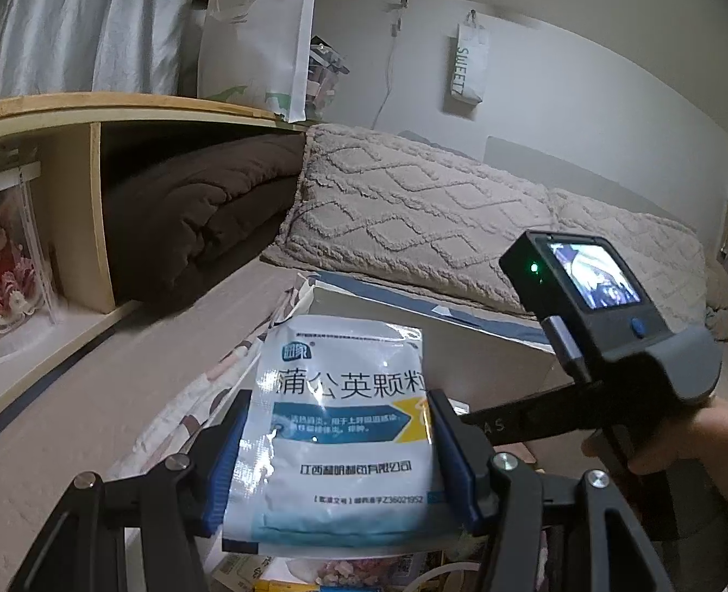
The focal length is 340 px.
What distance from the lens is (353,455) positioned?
0.09 m

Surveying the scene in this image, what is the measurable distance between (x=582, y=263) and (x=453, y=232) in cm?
56.4

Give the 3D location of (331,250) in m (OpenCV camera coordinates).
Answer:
(-0.065, -0.090, 0.659)

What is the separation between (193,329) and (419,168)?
1.886ft

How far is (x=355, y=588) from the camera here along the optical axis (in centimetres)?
14.5

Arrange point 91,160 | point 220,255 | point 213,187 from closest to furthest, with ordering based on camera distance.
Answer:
point 91,160 < point 213,187 < point 220,255

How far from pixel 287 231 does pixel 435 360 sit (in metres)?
0.49

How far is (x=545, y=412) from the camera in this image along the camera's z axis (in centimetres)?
11.9

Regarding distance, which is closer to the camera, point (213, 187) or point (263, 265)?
point (213, 187)

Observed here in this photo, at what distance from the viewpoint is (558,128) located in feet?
3.24

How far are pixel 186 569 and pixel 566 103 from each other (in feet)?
4.72

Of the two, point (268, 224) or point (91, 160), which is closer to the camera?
point (91, 160)

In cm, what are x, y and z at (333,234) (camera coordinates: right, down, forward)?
(-6.0, -12.5, 66.3)

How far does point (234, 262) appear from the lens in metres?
0.55

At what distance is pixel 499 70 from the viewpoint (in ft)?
3.11

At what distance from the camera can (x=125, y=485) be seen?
0.06 m

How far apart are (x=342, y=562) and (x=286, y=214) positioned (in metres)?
0.66

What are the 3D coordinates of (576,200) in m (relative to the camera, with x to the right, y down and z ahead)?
(0.597, -0.269, 0.772)

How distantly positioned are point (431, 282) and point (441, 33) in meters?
0.98

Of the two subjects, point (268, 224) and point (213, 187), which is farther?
point (268, 224)

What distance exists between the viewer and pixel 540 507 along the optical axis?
2.16 inches

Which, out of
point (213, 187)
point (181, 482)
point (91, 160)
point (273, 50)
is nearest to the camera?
point (181, 482)

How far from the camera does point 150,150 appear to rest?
1.583 feet
